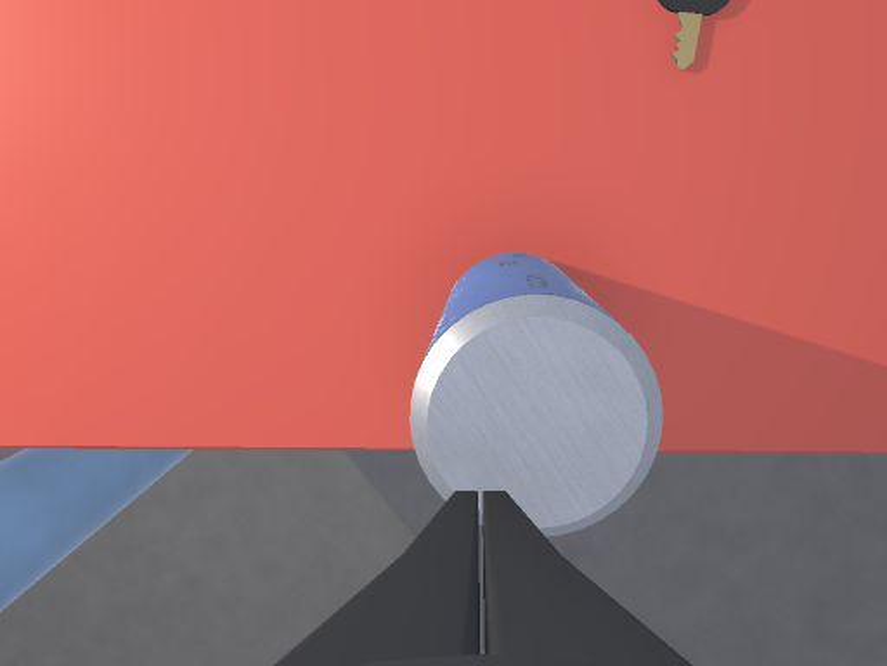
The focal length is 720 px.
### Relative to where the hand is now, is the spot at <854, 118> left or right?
right

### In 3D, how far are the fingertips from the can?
29 millimetres

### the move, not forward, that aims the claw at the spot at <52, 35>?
161 millimetres left / 134 millimetres up

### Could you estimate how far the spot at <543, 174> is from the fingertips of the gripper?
162 millimetres

